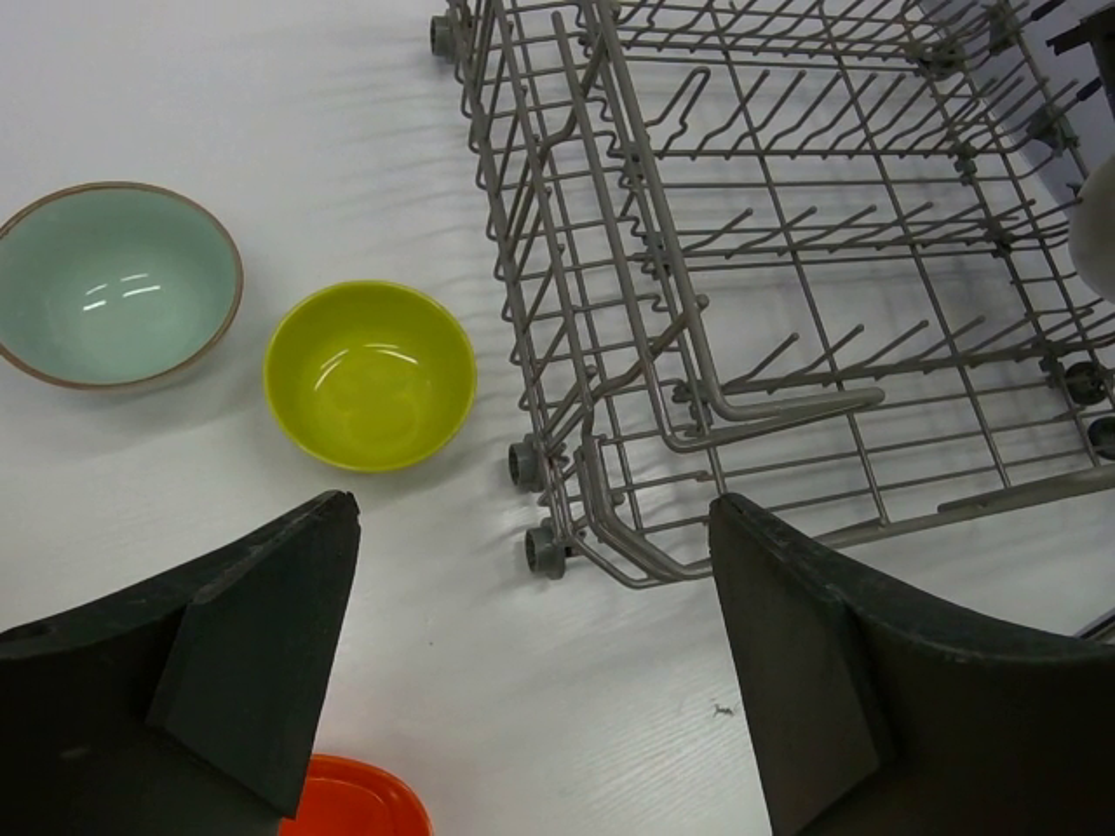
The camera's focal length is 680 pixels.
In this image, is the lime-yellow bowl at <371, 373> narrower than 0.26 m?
Yes
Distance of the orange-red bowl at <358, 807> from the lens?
Depth: 0.339 m.
